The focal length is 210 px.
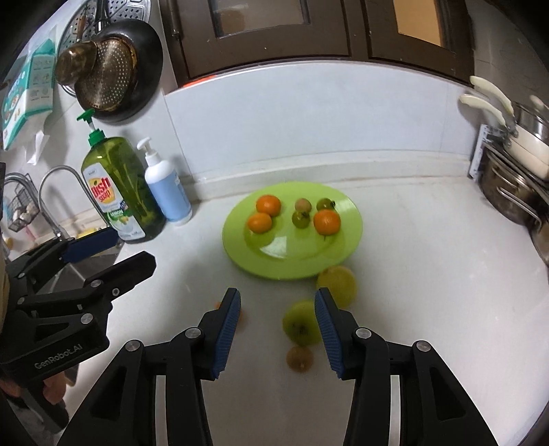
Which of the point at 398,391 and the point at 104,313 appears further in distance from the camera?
the point at 398,391

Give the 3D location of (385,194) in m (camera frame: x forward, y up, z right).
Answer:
(0.381, 0.084, 0.218)

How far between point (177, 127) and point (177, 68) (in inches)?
5.75

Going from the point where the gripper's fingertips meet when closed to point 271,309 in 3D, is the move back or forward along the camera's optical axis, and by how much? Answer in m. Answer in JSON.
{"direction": "forward", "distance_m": 0.123}

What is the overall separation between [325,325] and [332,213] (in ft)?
0.74

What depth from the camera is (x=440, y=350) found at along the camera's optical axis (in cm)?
16.7

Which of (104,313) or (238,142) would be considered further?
(238,142)

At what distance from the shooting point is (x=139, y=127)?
1.078 ft

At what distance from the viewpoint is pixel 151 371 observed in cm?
6.1

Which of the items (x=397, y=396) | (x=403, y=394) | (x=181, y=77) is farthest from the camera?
(x=181, y=77)

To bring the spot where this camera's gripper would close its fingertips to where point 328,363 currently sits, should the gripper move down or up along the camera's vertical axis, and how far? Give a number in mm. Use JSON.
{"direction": "down", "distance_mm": 100}

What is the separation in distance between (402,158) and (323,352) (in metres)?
0.42

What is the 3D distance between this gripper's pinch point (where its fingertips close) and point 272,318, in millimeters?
131

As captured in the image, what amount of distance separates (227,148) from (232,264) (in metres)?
0.23

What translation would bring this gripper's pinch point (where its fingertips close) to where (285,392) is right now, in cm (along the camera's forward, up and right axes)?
(4.7, -12.7, 0.7)

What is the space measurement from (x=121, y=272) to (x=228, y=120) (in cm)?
34.2

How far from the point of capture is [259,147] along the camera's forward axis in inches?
15.41

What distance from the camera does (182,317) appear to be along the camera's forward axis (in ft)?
0.84

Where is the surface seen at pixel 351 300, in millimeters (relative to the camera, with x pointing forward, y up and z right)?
(219, -72, 83)

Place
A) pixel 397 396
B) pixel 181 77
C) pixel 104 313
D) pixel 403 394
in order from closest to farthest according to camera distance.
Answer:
pixel 403 394 < pixel 104 313 < pixel 397 396 < pixel 181 77

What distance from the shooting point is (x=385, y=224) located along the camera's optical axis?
0.32 m

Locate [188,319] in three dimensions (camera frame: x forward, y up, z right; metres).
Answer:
(0.253, -0.113, -0.120)

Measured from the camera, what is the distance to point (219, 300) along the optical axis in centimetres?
27.1

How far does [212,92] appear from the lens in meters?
0.30

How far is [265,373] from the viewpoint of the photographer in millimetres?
195

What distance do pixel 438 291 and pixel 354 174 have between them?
29.3 cm

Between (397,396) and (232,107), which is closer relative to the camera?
(397,396)
